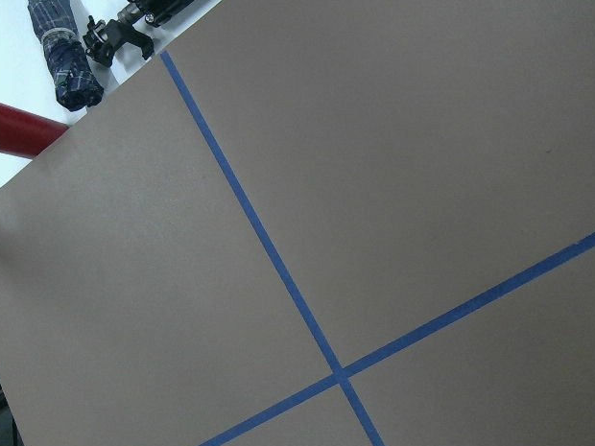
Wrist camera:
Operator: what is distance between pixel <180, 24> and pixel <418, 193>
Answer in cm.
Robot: ~42.1cm
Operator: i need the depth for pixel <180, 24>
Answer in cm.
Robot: I'd say 61.7cm.
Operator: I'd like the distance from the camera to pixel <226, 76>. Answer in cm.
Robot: Depth: 48.1cm.
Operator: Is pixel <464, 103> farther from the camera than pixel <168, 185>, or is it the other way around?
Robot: The more distant is pixel <168, 185>.
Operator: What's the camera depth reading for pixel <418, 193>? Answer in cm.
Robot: That's 41.1cm.
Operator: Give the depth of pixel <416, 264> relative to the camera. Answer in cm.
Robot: I'd estimate 40.8cm.
